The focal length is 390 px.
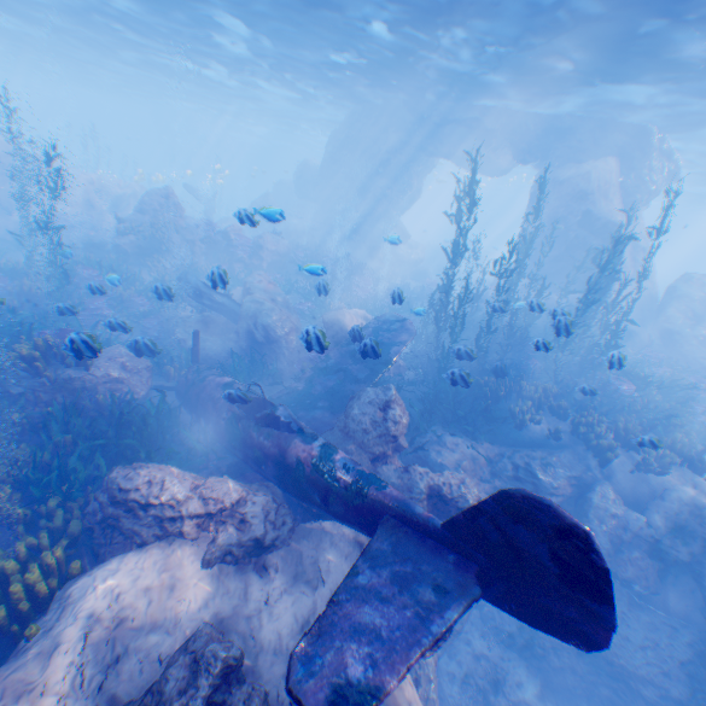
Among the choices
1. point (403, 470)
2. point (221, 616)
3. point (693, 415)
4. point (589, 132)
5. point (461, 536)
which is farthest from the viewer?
point (589, 132)

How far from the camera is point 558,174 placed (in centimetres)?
2231

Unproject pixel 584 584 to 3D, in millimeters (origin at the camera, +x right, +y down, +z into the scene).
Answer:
(2447, 2445, 4064)

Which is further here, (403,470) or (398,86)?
(398,86)

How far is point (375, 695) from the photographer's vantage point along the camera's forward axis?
357cm

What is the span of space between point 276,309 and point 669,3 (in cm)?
1479

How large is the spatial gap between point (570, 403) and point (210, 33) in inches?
996

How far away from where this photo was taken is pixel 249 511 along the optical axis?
6.54 m

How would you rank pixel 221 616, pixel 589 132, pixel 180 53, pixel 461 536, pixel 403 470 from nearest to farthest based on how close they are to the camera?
pixel 461 536 → pixel 221 616 → pixel 403 470 → pixel 589 132 → pixel 180 53

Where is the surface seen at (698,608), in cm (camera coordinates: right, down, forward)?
(877, 650, 974)

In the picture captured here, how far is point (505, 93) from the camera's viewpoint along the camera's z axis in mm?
20830

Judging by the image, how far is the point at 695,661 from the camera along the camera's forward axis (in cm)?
949

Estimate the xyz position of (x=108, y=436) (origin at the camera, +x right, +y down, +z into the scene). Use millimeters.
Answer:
(-5370, 1821, 8561)

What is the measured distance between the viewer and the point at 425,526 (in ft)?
17.8

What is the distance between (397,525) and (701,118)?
2545cm

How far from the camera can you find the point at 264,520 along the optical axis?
22.1 ft

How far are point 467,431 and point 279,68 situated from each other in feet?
83.8

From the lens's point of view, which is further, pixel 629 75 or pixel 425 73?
pixel 425 73

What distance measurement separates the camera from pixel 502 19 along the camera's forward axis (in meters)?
13.3

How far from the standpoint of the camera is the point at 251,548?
256 inches

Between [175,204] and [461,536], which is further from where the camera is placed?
[175,204]

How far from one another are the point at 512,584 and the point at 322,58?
83.1ft

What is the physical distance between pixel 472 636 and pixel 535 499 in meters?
10.6
